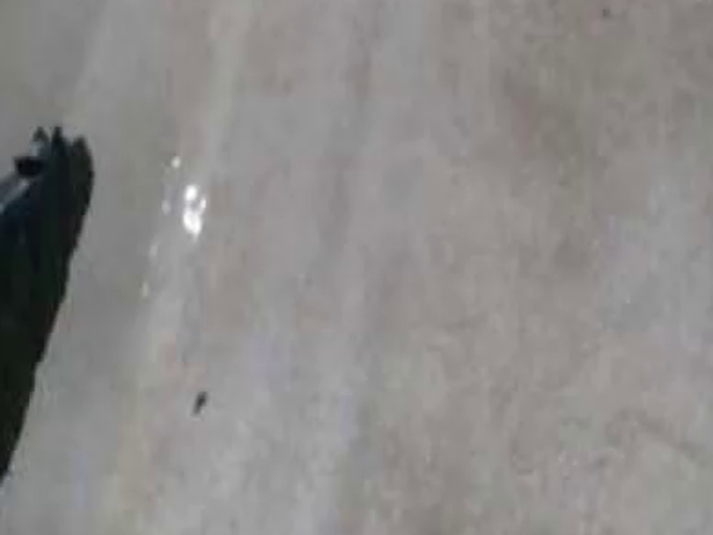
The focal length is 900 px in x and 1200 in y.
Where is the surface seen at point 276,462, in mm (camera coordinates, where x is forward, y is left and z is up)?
(548, 48, -87)

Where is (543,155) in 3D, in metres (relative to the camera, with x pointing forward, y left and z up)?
(0.549, -0.116, 0.053)

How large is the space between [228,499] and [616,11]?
0.34 m

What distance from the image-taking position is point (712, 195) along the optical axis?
0.49m

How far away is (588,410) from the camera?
0.47 metres

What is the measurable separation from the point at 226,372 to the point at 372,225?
0.12 m

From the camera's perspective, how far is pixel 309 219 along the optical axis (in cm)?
61.5

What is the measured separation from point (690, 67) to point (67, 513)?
1.483 feet

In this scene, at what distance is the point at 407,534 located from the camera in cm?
49.3

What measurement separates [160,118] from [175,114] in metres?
0.01

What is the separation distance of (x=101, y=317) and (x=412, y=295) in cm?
24.9

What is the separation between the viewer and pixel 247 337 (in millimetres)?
598

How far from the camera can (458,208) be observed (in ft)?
1.84

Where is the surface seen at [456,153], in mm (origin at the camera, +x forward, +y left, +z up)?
(579, -66, 56)

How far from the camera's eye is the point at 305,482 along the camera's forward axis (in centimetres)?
53.3

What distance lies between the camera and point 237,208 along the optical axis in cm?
64.9

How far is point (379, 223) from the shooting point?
0.59m

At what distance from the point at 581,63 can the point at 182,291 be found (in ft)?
0.98
